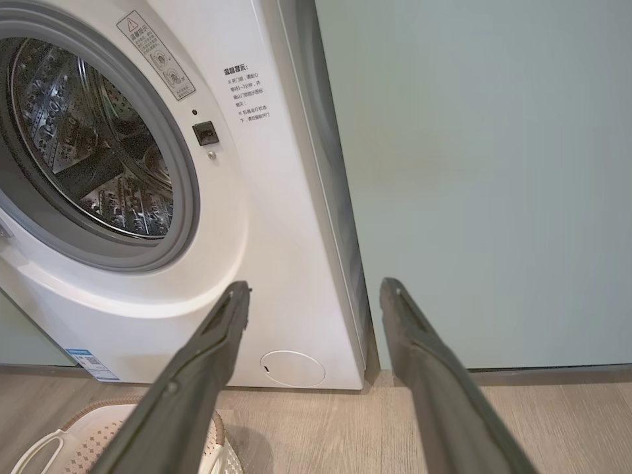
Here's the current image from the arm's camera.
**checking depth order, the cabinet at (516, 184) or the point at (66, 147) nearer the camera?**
The cabinet at (516, 184)

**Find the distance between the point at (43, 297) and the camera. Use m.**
0.532 m

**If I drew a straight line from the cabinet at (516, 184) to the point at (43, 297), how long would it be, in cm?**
71.2 cm

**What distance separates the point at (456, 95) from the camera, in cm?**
26.9 cm

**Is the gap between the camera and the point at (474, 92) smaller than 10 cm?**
No

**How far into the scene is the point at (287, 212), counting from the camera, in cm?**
35.2 cm

